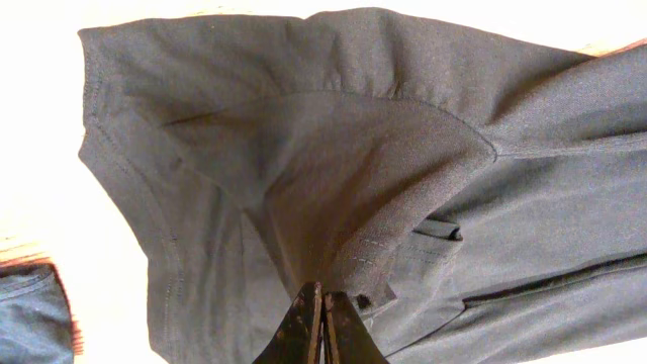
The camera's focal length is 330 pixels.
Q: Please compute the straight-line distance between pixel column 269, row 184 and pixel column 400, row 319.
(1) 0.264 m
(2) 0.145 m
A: 2
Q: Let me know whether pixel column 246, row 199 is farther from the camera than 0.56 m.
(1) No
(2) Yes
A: 1
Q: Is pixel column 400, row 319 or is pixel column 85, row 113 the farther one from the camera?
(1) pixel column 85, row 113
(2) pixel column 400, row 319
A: 2
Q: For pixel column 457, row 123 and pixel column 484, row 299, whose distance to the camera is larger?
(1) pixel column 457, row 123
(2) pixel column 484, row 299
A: 2
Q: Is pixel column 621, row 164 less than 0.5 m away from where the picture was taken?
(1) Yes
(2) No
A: 1
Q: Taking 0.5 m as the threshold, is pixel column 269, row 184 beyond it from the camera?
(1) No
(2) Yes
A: 1
